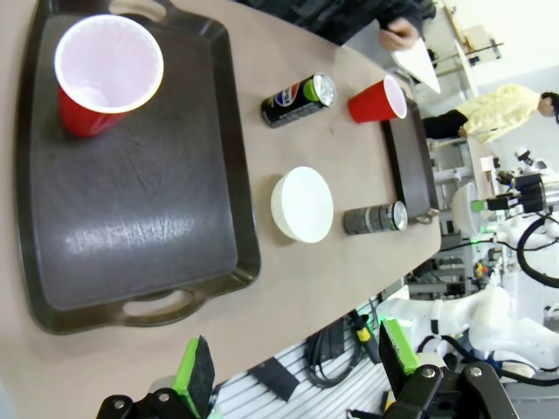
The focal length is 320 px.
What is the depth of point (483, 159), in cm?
193.8
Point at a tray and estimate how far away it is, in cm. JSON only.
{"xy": [134, 213], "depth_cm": 32.2}
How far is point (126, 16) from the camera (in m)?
0.322
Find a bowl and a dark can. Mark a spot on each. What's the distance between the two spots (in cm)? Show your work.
Bowl: pixel (301, 196), depth: about 44.9 cm
Dark can: pixel (311, 95), depth: about 41.0 cm
Gap across the image: about 13.7 cm
Depth gap = 44.9 - 41.0 = 3.9 cm
Straight-line distance = sqrt(gap across the image^2 + depth gap^2) = sqrt(13.7^2 + 3.9^2) = 14.2 cm
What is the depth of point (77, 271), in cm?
26.9
